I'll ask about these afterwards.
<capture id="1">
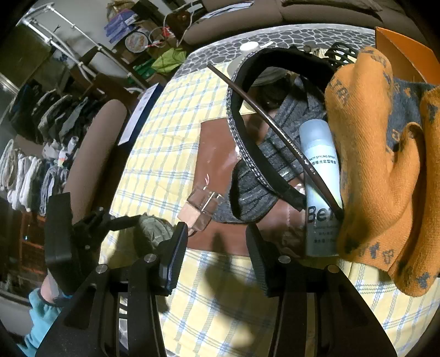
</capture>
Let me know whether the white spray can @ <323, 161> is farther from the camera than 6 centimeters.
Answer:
yes
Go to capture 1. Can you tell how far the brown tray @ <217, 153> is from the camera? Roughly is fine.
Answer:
around 21 centimeters
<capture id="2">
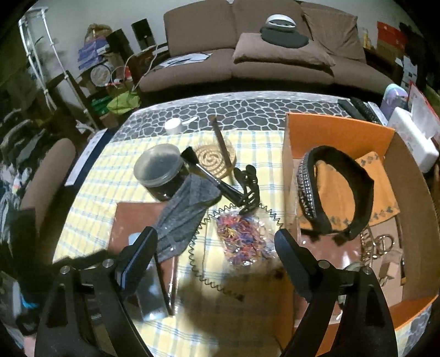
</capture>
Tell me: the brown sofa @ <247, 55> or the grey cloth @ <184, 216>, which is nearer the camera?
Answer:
the grey cloth
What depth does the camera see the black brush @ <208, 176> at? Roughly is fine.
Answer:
around 25 centimeters
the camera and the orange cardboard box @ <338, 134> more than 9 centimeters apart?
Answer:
yes
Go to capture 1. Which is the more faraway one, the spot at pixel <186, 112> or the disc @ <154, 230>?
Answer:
the spot at pixel <186, 112>
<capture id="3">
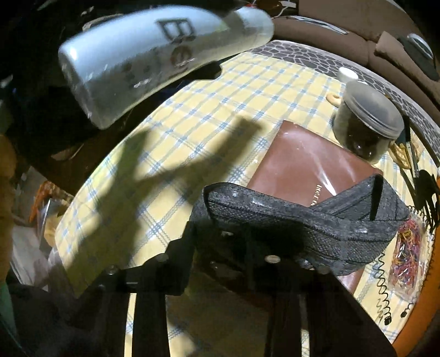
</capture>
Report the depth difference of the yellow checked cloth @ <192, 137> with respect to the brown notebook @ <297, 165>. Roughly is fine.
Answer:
around 5 centimeters
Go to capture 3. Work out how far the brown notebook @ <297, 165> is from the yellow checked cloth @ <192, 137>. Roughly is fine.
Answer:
around 12 centimeters
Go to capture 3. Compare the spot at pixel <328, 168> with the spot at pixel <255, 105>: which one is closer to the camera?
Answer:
the spot at pixel <328, 168>
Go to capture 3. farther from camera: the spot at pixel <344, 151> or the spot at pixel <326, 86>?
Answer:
the spot at pixel <326, 86>
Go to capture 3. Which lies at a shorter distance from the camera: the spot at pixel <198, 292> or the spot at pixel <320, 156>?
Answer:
the spot at pixel <198, 292>
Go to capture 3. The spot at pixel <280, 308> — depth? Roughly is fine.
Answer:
around 5 centimeters
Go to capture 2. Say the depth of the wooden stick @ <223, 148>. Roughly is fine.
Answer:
around 26 centimeters
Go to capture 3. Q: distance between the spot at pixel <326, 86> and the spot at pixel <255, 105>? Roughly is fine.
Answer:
around 15 centimeters
